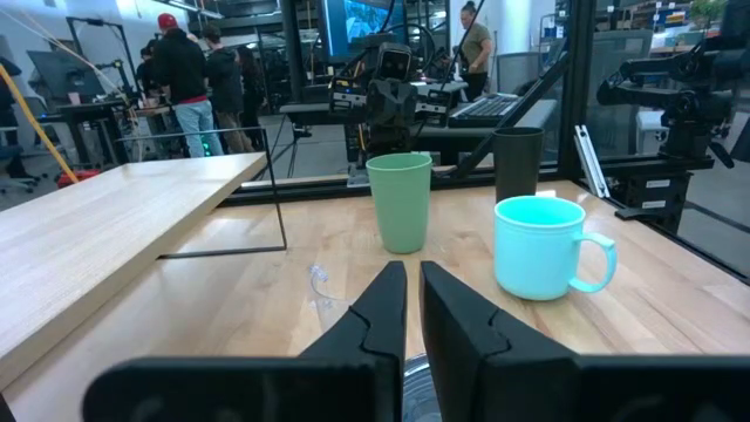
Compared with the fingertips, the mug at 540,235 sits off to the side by 14.1cm right.
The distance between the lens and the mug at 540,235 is 35.2cm.
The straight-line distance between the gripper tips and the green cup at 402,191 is 36.8cm.
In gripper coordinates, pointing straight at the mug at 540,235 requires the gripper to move down.
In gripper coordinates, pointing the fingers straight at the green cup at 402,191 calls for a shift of 1.9cm right and 7.9cm down.
